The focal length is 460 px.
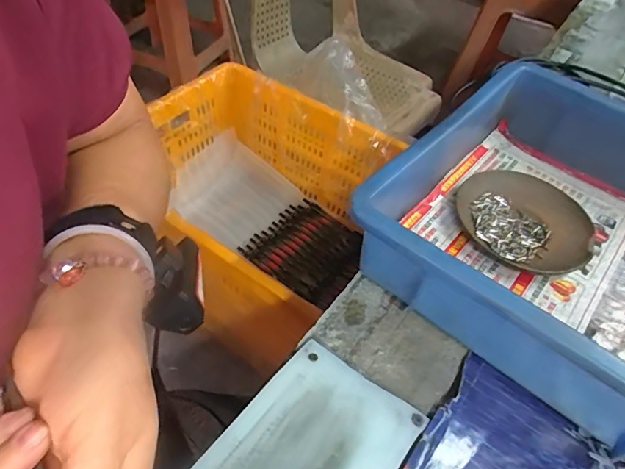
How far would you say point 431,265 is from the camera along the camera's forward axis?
0.955 feet

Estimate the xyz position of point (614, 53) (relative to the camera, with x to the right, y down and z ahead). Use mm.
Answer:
(428, -257, 678)

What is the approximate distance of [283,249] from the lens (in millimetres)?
837

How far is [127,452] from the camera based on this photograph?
195 millimetres

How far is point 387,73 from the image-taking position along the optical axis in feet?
3.54

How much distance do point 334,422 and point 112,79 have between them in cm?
26.3

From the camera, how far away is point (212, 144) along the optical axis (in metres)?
0.92

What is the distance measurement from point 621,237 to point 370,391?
0.28 m

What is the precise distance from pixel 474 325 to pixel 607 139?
275mm

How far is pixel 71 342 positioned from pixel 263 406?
0.13 meters

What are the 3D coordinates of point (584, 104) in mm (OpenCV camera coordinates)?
(256, -122, 448)

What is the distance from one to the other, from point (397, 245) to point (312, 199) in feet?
2.02

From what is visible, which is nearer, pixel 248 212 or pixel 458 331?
pixel 458 331

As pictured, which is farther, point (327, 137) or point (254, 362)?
point (327, 137)

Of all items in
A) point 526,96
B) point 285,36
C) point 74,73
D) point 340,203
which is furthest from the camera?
point 285,36

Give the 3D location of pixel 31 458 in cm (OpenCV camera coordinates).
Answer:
(-11.4, 9.1, 18.3)

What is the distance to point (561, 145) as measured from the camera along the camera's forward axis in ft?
1.60

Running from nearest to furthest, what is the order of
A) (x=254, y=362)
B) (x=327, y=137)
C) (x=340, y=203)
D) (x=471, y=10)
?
(x=254, y=362), (x=327, y=137), (x=340, y=203), (x=471, y=10)

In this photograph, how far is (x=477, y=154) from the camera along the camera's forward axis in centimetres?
48.1

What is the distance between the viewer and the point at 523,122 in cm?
49.5

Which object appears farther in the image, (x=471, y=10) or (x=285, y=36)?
(x=471, y=10)

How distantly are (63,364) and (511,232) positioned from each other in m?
0.35

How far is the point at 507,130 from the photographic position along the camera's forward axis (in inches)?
19.89
